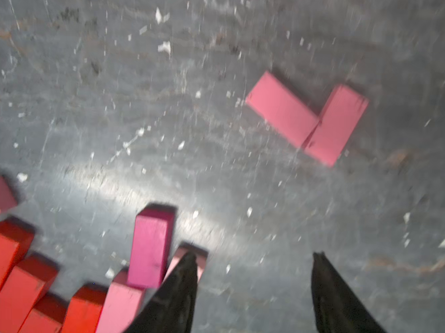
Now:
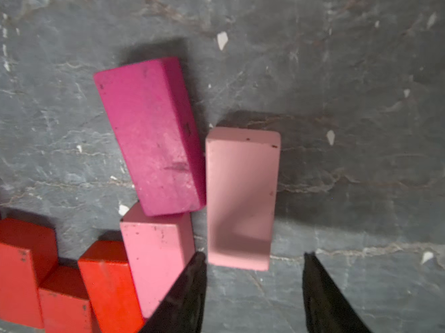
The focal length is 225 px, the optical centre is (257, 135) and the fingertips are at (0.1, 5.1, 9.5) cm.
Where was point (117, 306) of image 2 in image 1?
out of view
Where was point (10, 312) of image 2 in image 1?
out of view
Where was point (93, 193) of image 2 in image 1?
[97, 258]
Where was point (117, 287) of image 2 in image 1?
[86, 321]
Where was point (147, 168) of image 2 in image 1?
[140, 261]
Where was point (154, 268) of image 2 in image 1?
[116, 314]
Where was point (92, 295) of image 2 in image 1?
[66, 322]
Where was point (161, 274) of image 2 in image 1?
[119, 319]
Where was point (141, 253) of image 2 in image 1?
[113, 303]
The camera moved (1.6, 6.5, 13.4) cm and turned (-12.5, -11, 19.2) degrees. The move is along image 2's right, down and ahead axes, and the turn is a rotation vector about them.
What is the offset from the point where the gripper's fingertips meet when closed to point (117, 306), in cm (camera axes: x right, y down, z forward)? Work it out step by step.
Match in image 1: out of view, so can't triangulate
Depth by eye ≈ 12.4 cm
Right of the camera ≈ -7.7 cm
Down from the camera ≈ 8.8 cm
From the fingertips = (right, down, depth) − fingertips = (-7.7, 8.8, 12.4) − (0.1, 5.1, 9.5) = (-7.8, 3.7, 2.9) cm
Would closing now pinch that exact spot? no
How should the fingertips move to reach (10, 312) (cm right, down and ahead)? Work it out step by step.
Match in image 1: out of view, so can't triangulate
Depth by eye ≈ 13.2 cm
Right of the camera ≈ -14.6 cm
Down from the camera ≈ 9.8 cm
From the fingertips = (right, down, depth) − fingertips = (-14.6, 9.8, 13.2) − (0.1, 5.1, 9.5) = (-14.7, 4.7, 3.7) cm
Would closing now pinch that exact spot? no
